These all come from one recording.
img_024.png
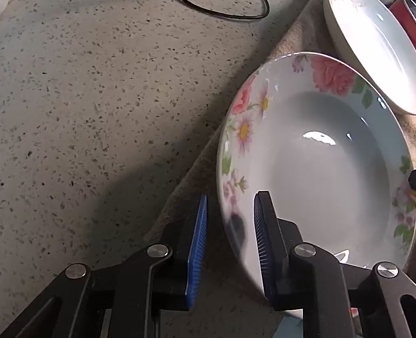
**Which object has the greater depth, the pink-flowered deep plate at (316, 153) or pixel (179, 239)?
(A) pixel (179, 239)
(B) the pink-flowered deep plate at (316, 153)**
(B) the pink-flowered deep plate at (316, 153)

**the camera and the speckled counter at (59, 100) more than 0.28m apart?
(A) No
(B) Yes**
(A) No

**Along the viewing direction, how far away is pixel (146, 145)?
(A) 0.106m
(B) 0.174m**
(B) 0.174m

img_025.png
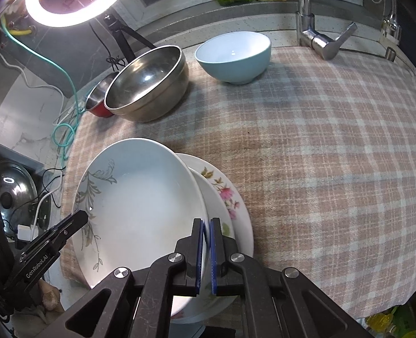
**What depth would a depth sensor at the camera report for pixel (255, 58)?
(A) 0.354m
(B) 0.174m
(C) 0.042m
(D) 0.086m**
(B) 0.174m

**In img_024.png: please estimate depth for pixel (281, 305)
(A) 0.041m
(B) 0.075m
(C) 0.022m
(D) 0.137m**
(B) 0.075m

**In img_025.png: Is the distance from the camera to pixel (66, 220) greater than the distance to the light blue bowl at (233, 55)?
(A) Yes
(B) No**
(B) No

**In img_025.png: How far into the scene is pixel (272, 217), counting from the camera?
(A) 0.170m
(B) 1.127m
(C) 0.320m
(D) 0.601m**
(A) 0.170m

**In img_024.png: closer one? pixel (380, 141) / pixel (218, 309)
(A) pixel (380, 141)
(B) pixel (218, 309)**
(B) pixel (218, 309)

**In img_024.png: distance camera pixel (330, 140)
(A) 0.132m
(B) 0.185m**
(B) 0.185m

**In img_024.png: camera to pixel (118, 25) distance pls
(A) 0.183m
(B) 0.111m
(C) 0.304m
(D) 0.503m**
(A) 0.183m

